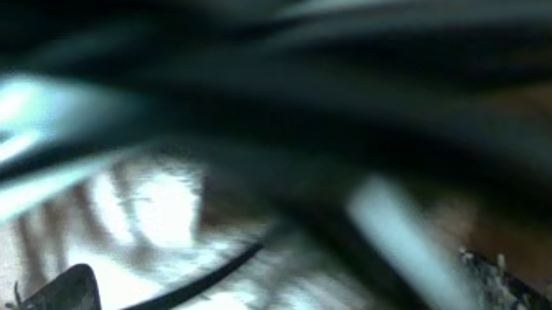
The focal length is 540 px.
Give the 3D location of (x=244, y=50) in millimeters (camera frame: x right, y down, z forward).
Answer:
(-6, -21, 104)

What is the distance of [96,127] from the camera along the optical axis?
11.7cm

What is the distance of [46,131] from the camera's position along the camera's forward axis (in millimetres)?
120

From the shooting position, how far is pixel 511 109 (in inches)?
3.75

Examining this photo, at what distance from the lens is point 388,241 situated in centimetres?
10.7

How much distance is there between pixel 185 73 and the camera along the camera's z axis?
0.109 m

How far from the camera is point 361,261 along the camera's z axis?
0.360ft

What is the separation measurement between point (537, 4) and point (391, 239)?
0.165 ft

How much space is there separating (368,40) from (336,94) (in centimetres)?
1.2

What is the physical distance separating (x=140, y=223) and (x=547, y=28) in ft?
0.295

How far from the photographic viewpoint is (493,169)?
0.324 ft

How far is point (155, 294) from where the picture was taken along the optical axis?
0.407 feet

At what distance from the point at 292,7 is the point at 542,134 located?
0.050 metres

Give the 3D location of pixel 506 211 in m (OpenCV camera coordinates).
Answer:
(0.042, 0.010, 0.100)

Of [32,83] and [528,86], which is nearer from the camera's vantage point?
[528,86]

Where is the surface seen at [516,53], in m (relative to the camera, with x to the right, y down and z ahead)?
(0.042, -0.018, 0.093)

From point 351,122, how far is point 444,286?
0.121 feet

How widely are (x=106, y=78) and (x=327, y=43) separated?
1.89 inches

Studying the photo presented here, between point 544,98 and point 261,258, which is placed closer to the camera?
point 544,98

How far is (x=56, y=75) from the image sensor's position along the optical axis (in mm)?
115

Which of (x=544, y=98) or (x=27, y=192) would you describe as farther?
(x=27, y=192)
